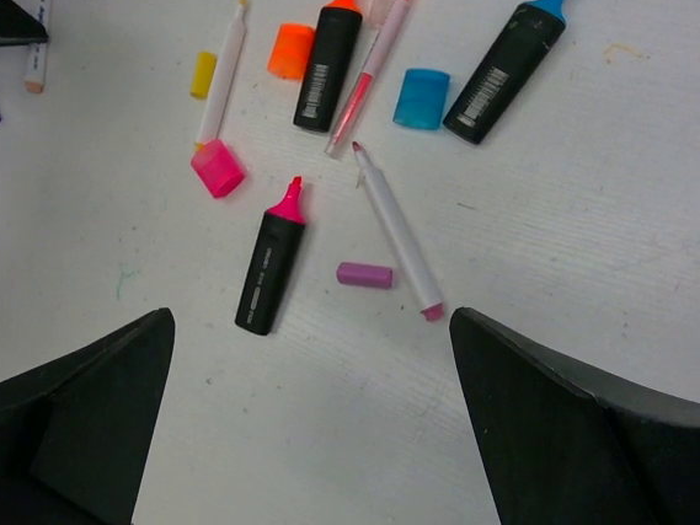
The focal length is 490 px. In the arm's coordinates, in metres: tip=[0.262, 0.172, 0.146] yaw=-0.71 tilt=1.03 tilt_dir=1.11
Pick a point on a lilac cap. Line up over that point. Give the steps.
Lilac cap: at (351, 273)
Going straight down, the gripper lands at: (405, 292)
Offset right in the image ≈ -0.030 m
Offset up in the image ≈ 0.011 m
Image right, in the arm's axes = (cos(yaw), sin(yaw)) = (cos(-0.71), sin(-0.71)) = (0.758, -0.652)
Image up, in the arm's axes = (-sin(yaw), cos(yaw)) = (0.652, 0.758)
Move = offset right · image right + offset up · image up = -0.030 · (0.758, -0.652) + 0.011 · (0.652, 0.758) = (-0.016, 0.028) m
New position = tip + move = (0.262, 0.172) + (-0.016, 0.028) = (0.246, 0.200) m
Distance to move = √((-0.016)² + 0.028²) = 0.032 m
Already lined up (within 0.02 m)? 0.032 ≥ 0.02, so no
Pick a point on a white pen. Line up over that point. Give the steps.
White pen: at (422, 282)
Going straight down, the gripper lands at: (405, 292)
Offset right in the image ≈ 0.010 m
Offset up in the image ≈ 0.006 m
Image right, in the arm's axes = (cos(yaw), sin(yaw)) = (cos(-0.71), sin(-0.71)) = (0.758, -0.652)
Image up, in the arm's axes = (-sin(yaw), cos(yaw)) = (0.652, 0.758)
Move = offset right · image right + offset up · image up = 0.010 · (0.758, -0.652) + 0.006 · (0.652, 0.758) = (0.011, -0.002) m
New position = tip + move = (0.262, 0.172) + (0.011, -0.002) = (0.273, 0.170) m
Distance to move = √(0.011² + (-0.002)²) = 0.011 m
Already lined up (within 0.02 m)? 0.011 < 0.02, so yes
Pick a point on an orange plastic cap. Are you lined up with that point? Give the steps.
Orange plastic cap: at (288, 60)
Going straight down, the gripper lands at: (405, 292)
Offset right in the image ≈ -0.069 m
Offset up in the image ≈ 0.145 m
Image right, in the arm's axes = (cos(yaw), sin(yaw)) = (cos(-0.71), sin(-0.71)) = (0.758, -0.652)
Image up, in the arm's axes = (-sin(yaw), cos(yaw)) = (0.652, 0.758)
Move = offset right · image right + offset up · image up = -0.069 · (0.758, -0.652) + 0.145 · (0.652, 0.758) = (0.042, 0.155) m
New position = tip + move = (0.262, 0.172) + (0.042, 0.155) = (0.304, 0.327) m
Distance to move = √(0.042² + 0.155²) = 0.161 m
Lined up (within 0.02 m)? 0.161 ≥ 0.02, so no
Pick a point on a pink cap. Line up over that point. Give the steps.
Pink cap: at (220, 171)
Going straight down, the gripper lands at: (405, 292)
Offset right in the image ≈ -0.115 m
Offset up in the image ≈ 0.077 m
Image right, in the arm's axes = (cos(yaw), sin(yaw)) = (cos(-0.71), sin(-0.71)) = (0.758, -0.652)
Image up, in the arm's axes = (-sin(yaw), cos(yaw)) = (0.652, 0.758)
Move = offset right · image right + offset up · image up = -0.115 · (0.758, -0.652) + 0.077 · (0.652, 0.758) = (-0.037, 0.133) m
New position = tip + move = (0.262, 0.172) + (-0.037, 0.133) = (0.225, 0.305) m
Distance to move = √((-0.037)² + 0.133²) = 0.138 m
Already lined up (within 0.02 m)? 0.138 ≥ 0.02, so no
